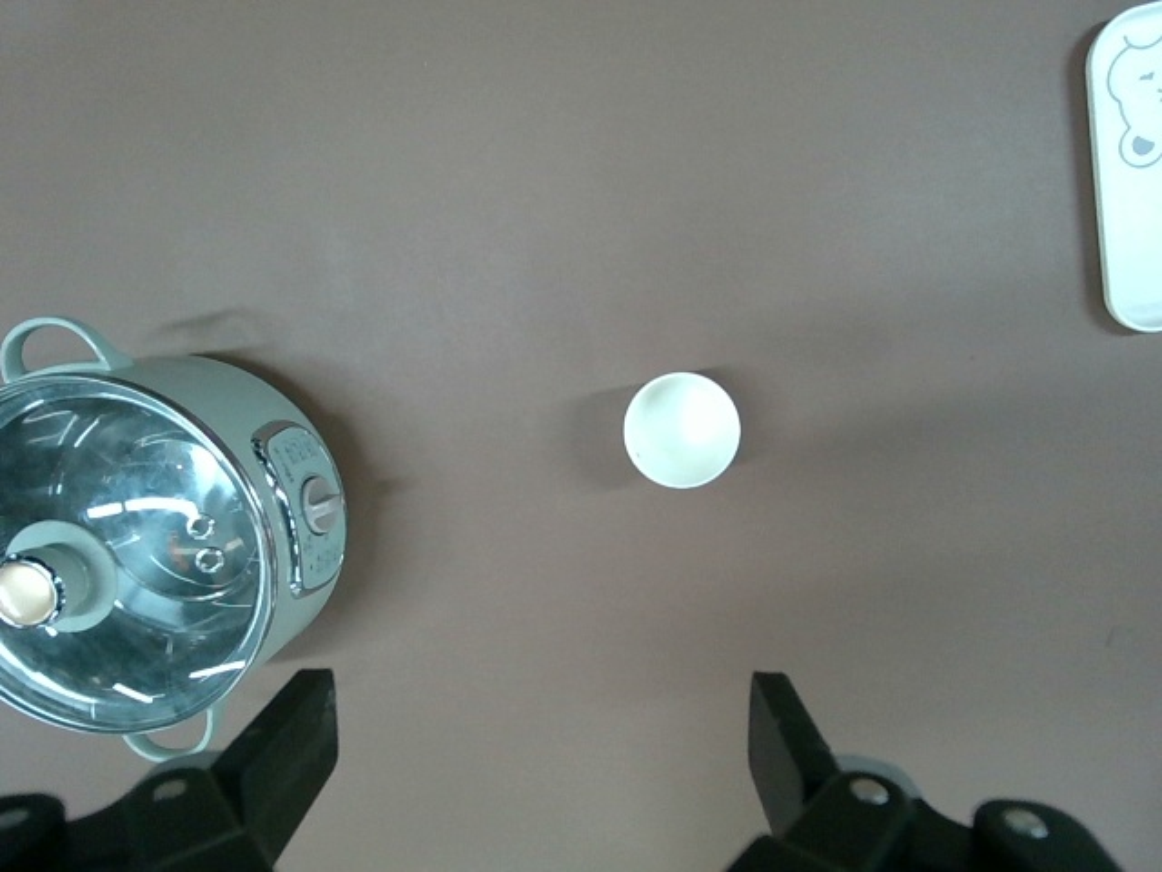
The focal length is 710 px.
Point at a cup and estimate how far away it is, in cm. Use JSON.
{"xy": [683, 431], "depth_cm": 46.7}
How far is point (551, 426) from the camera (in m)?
0.55
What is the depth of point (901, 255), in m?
0.52
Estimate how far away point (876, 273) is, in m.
0.52
